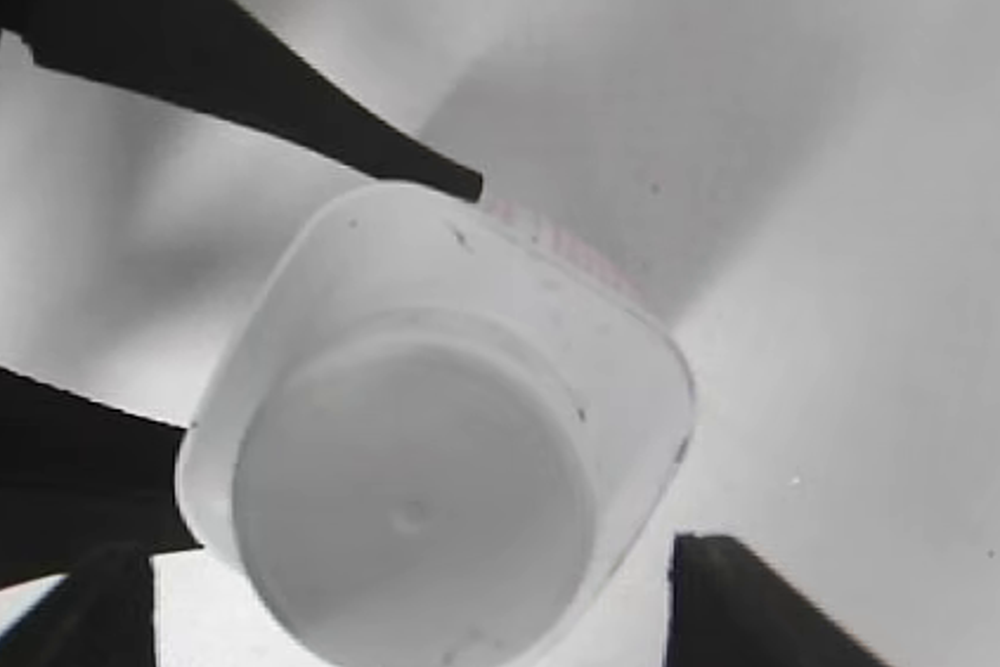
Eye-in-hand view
Which way, rightward or leftward in the camera's view, must the bottle located at (608, 365) be slid to knock into the cap located at (414, 504)?
Options: leftward | rightward
leftward
Turn the image upside down: which of the cap located at (414, 504) or the bottle located at (608, 365) would now appear lower?
Options: the bottle | the cap
the bottle
To push the bottle located at (608, 365) toward the cap located at (414, 504), should I put my hand on the left or right side of the bottle located at (608, 365), as seen from the camera?
Options: left | right
right
